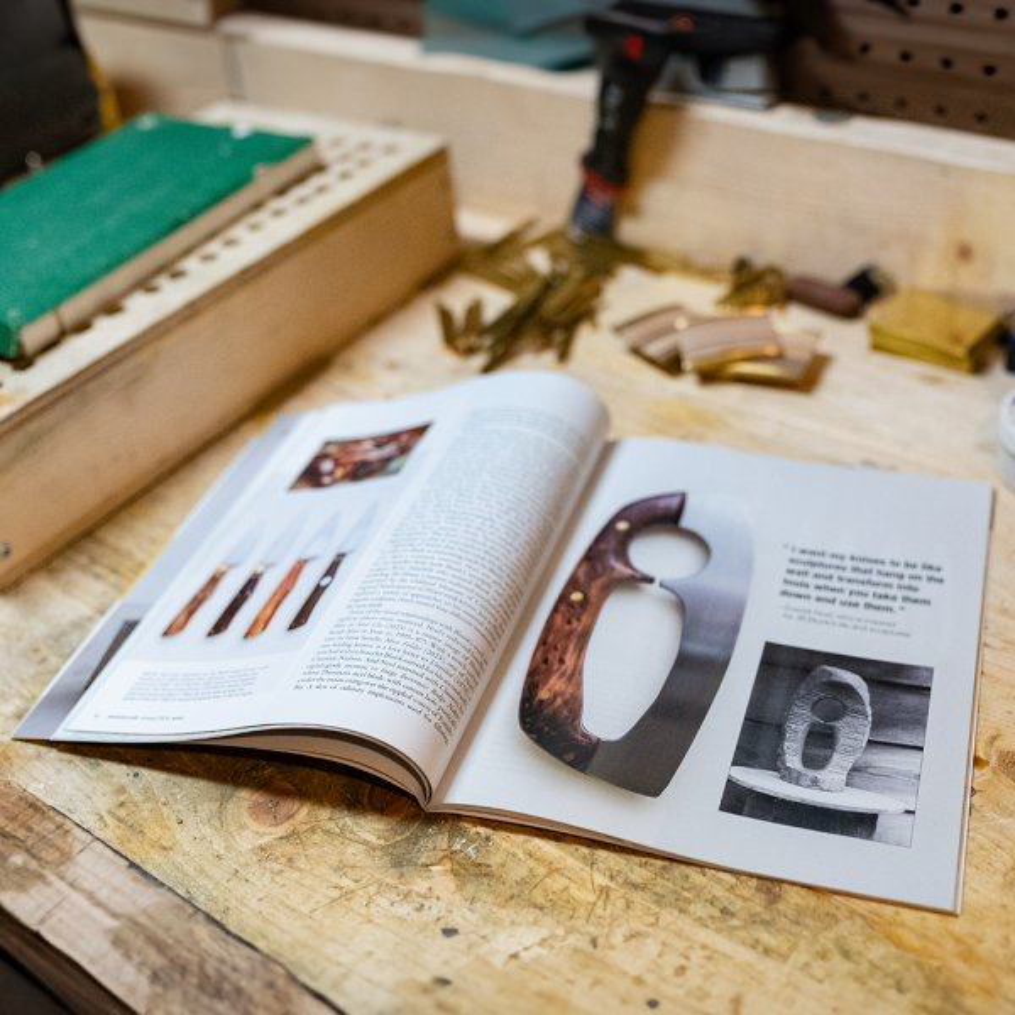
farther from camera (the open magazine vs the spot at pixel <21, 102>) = the spot at pixel <21, 102>
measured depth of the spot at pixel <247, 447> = 0.84m
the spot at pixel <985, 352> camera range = 0.86m
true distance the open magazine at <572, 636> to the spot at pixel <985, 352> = 0.32m
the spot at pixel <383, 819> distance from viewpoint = 0.64m
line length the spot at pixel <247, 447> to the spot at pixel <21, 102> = 0.34m
